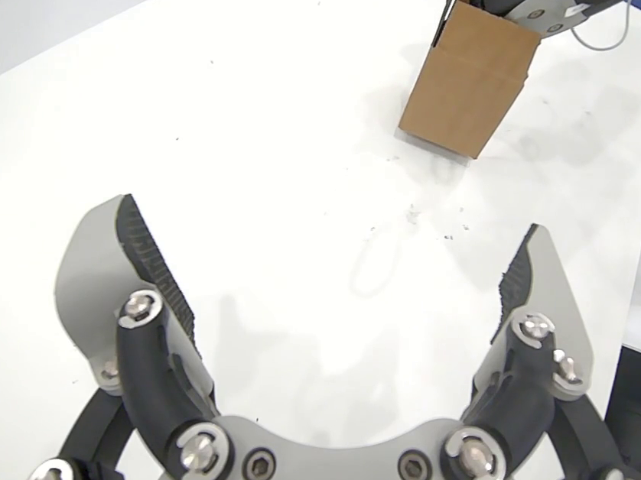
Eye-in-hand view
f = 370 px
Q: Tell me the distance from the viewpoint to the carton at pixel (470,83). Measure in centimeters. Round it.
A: 29 cm
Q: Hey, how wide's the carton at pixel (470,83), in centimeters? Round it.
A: 8 cm
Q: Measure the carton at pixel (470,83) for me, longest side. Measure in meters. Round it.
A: 0.11 m
